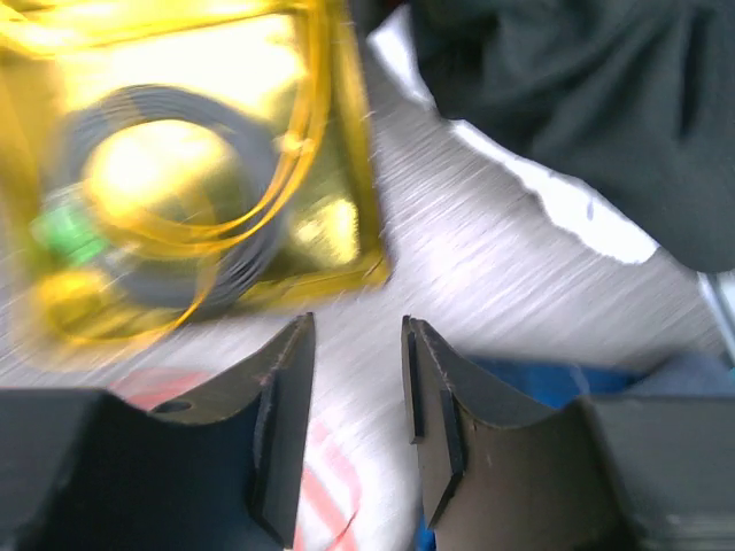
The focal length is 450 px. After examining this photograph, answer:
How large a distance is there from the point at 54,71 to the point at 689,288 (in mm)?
405

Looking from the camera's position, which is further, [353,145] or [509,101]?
[353,145]

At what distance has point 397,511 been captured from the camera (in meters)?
0.296

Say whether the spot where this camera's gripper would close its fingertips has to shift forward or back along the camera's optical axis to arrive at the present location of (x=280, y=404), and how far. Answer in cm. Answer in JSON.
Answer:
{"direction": "back", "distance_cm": 6.5}

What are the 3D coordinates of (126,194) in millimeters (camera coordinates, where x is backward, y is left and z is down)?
(-249, 135, -45)

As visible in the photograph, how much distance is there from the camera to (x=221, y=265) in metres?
0.248

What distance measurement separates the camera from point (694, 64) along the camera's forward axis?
157 mm

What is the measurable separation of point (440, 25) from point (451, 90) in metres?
0.034

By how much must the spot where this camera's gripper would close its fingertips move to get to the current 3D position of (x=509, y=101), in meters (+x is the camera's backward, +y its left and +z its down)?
(-0.007, -0.052, -0.078)

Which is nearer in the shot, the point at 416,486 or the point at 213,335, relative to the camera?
the point at 213,335

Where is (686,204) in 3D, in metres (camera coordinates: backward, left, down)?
(-0.168, -0.119, -0.026)

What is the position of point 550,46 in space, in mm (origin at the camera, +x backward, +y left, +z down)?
(-137, -56, -71)

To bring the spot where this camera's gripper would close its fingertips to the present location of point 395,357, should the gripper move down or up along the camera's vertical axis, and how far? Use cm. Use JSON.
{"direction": "down", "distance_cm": 3.4}

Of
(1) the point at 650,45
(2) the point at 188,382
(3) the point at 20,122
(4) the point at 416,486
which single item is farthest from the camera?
(4) the point at 416,486

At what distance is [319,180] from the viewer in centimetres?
26.1

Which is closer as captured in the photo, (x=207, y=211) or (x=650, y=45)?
(x=650, y=45)

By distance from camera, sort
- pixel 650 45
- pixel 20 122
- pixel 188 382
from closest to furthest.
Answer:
pixel 650 45, pixel 20 122, pixel 188 382

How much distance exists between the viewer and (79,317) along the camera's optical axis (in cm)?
21.8

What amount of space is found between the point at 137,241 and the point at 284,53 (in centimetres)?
13.3

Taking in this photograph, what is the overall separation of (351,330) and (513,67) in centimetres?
17.8

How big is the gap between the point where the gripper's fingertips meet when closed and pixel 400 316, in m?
0.132

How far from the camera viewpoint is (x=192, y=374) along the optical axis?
0.269m

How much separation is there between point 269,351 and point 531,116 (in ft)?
0.414

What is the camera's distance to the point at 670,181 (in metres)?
0.162

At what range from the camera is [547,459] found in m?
0.041

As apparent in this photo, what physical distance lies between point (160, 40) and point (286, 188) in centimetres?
10.5

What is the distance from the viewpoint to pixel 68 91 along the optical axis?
0.781 feet
